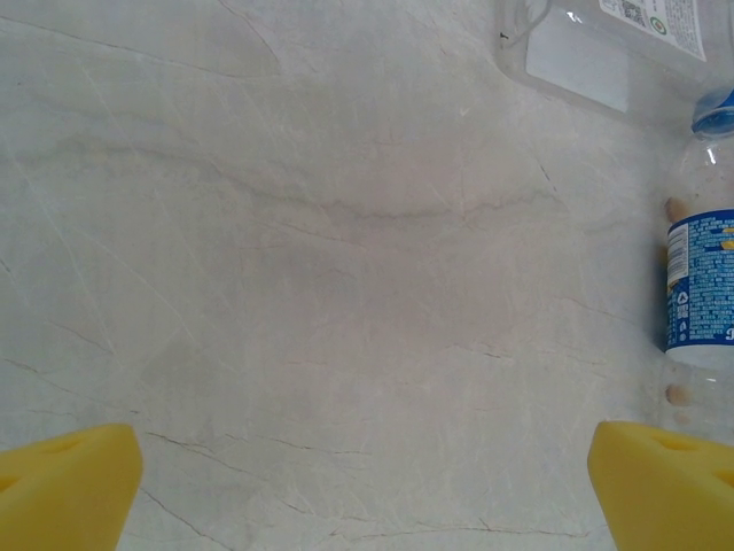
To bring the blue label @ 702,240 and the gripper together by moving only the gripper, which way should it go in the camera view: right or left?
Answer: right
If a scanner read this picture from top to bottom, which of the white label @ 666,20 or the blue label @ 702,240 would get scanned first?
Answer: the white label
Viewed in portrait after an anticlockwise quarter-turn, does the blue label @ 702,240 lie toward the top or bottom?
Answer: top
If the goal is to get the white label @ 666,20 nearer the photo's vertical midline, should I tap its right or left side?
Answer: right
